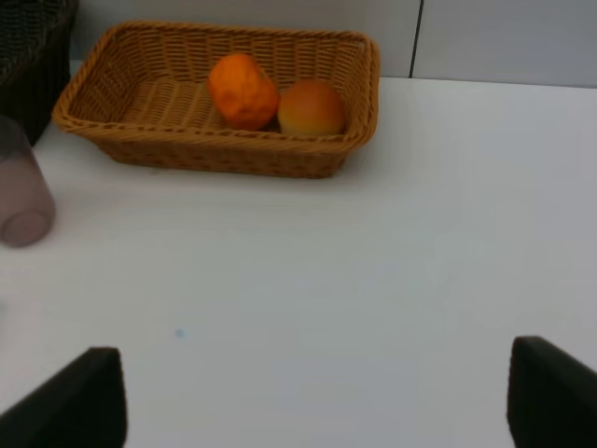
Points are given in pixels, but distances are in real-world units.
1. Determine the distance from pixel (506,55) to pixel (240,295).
approx 40.5 centimeters
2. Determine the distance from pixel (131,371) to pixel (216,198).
approx 18.5 centimeters
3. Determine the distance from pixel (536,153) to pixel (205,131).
approx 32.7 centimeters
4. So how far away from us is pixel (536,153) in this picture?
Looks like 56.5 centimeters.
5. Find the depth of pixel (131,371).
Its depth is about 41.0 centimeters.
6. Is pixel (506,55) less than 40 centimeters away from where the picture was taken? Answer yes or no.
No.
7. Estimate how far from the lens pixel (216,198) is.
It's roughly 53.1 centimeters from the lens.
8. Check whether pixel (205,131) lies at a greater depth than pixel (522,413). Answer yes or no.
Yes.
